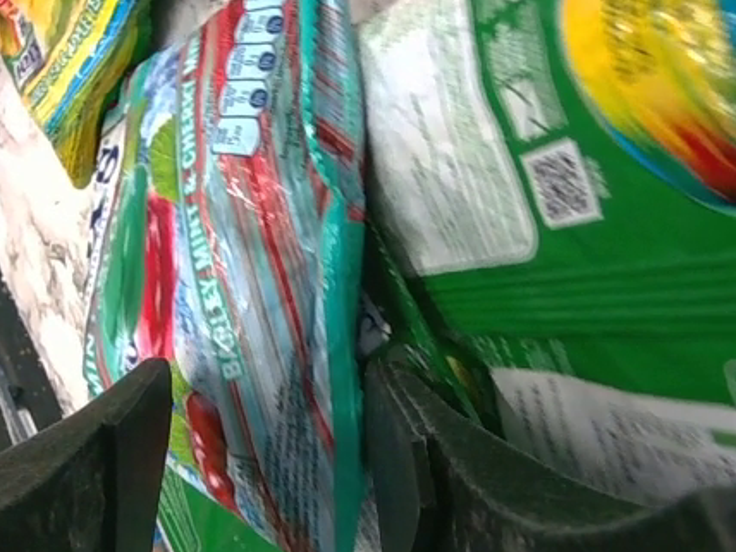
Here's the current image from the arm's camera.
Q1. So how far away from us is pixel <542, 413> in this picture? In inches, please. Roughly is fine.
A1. 5

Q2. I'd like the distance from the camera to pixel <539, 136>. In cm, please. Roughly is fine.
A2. 10

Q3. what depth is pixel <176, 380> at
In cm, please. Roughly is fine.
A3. 15

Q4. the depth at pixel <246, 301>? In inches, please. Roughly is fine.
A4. 6

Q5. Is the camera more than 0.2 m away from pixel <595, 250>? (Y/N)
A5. N

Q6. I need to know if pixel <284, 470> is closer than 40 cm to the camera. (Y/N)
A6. Y

